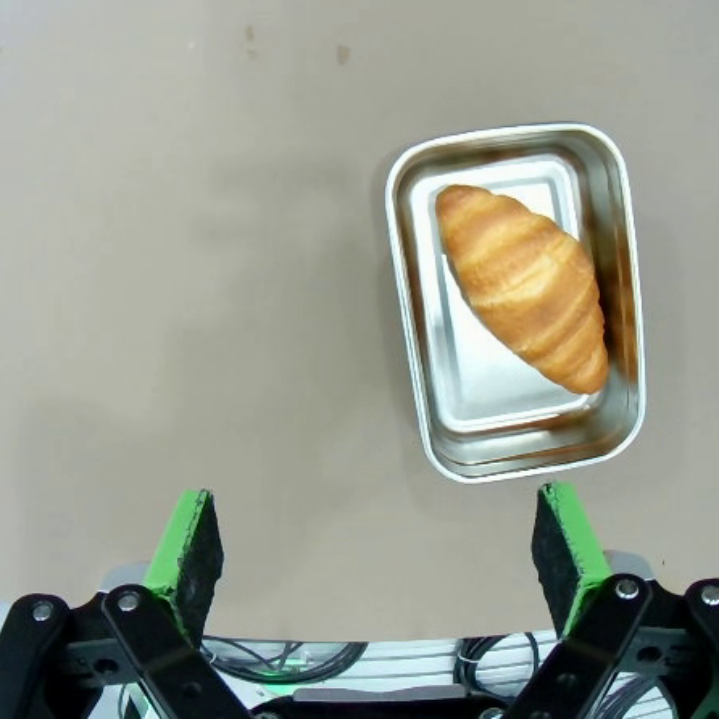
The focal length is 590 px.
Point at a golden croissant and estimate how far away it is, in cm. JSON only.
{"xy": [524, 274], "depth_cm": 29.2}
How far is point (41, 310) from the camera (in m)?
0.36
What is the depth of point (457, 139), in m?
0.28
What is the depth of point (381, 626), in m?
0.40
